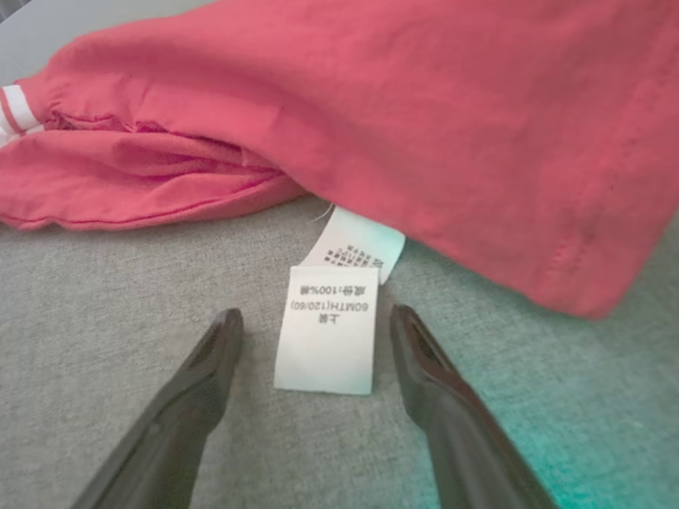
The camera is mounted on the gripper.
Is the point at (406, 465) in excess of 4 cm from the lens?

yes

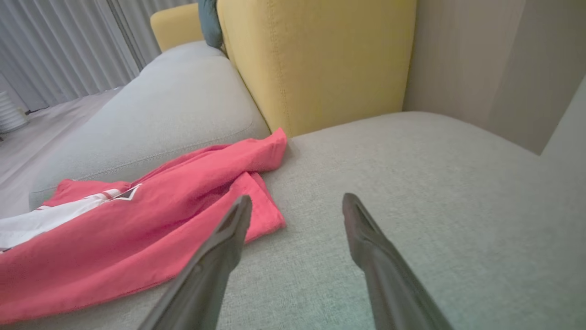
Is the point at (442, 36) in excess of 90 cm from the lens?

no

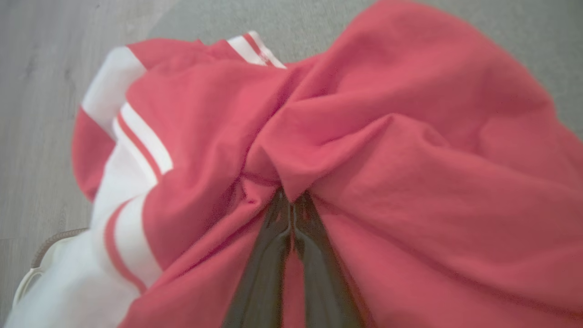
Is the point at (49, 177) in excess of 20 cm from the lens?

yes

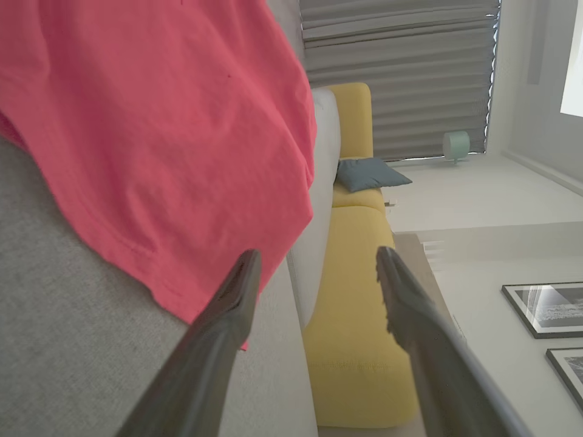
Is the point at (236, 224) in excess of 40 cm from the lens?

no

